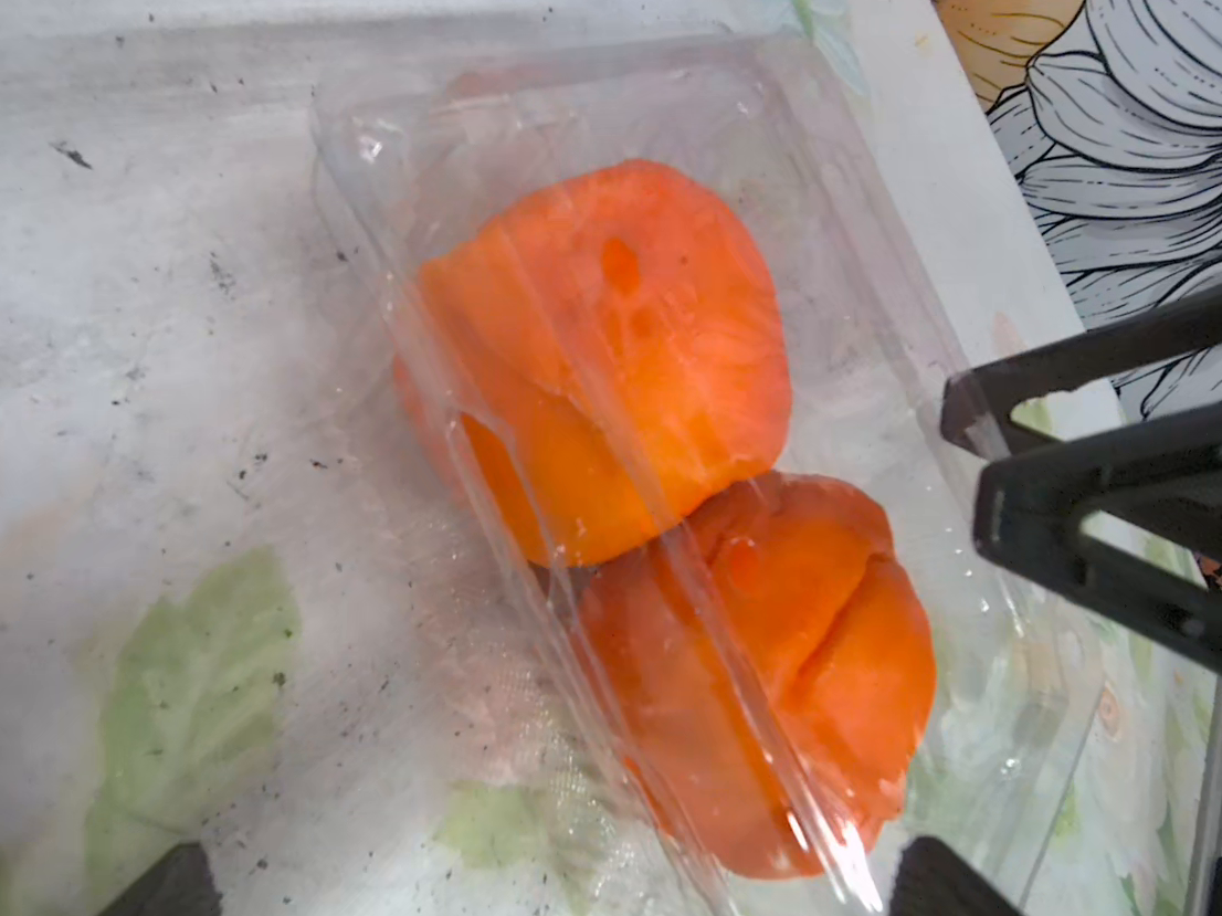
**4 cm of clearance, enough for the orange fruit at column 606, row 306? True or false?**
false

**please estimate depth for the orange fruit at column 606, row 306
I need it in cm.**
13.9 cm

